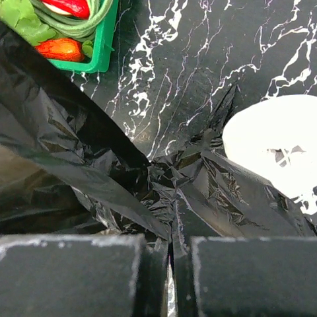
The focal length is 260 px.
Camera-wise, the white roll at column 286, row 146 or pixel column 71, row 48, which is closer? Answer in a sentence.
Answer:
Of pixel column 71, row 48 and the white roll at column 286, row 146, the one nearer the lens is the white roll at column 286, row 146.
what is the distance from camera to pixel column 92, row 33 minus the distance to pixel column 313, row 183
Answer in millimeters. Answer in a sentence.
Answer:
Relative to the camera, pixel column 92, row 33 is deeper than pixel column 313, row 183 by 128 mm.
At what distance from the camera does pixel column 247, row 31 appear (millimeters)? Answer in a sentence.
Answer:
In camera coordinates, pixel column 247, row 31 has a depth of 391 mm.
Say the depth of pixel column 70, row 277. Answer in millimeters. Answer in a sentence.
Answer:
Pixel column 70, row 277 appears at a camera distance of 32 mm.
